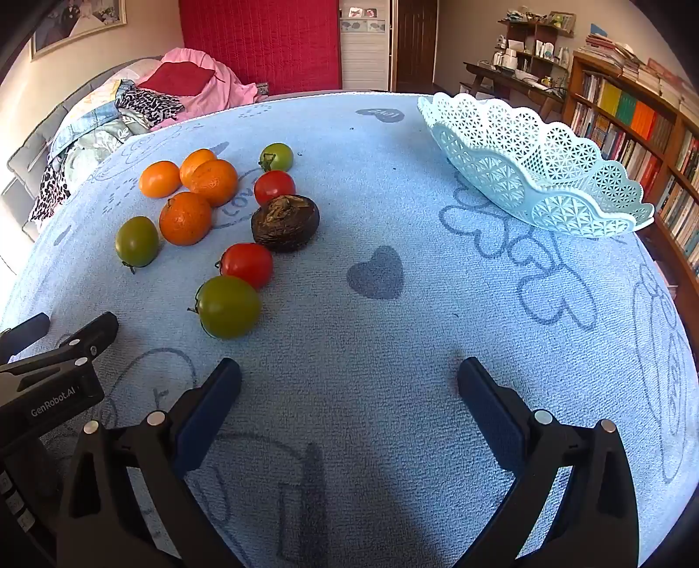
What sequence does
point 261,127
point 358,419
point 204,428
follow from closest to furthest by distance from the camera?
point 204,428 → point 358,419 → point 261,127

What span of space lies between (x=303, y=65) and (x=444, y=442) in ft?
10.157

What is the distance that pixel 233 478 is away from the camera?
0.082 meters

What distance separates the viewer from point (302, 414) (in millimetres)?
100

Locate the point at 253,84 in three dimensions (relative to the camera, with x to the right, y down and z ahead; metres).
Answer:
(-0.718, -1.559, 1.545)

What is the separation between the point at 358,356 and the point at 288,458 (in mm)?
54

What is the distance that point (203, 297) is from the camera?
104 millimetres

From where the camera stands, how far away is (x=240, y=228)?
0.552 feet

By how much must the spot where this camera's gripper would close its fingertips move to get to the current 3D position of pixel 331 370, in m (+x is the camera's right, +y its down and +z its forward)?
(-0.007, -0.001, -0.017)

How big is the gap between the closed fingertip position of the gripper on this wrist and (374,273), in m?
0.048

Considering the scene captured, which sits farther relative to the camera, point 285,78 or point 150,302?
point 285,78

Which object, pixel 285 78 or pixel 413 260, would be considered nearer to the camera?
pixel 413 260

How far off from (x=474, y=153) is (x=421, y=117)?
0.764ft

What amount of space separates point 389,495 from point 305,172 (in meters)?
0.222

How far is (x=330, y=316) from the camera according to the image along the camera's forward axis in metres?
0.127

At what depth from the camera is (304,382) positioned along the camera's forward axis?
10.9 cm

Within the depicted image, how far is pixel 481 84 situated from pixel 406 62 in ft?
8.859

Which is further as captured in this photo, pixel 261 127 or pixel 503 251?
pixel 261 127

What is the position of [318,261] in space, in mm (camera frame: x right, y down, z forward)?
(-15, -14, 149)

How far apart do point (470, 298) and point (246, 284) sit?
0.111m

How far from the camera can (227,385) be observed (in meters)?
0.093

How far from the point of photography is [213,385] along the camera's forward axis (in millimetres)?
83

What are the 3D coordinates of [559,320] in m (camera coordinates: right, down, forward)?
(0.119, 0.019, 0.114)

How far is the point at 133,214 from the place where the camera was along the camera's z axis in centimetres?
18.7

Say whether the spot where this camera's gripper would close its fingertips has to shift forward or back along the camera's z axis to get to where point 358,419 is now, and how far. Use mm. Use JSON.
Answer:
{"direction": "back", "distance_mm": 31}

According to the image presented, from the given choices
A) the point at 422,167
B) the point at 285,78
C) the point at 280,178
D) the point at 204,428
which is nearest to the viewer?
the point at 204,428

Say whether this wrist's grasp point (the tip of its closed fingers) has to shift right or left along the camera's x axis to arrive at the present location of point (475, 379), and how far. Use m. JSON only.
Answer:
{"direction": "right", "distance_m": 0.047}
